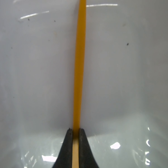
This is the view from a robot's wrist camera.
Distance of the surface at (x=15, y=65) from the lens (centimetres)?
7.9
Distance of the thin orange handle seen at (x=79, y=65) from the lens (centimetres)?
8.5
Give me the depth of the surface at (x=132, y=89). (in centimetres)
9.4
How far is the thin orange handle seen at (x=79, y=65) from the surface at (x=91, y=46) (centimetres)?
1.9
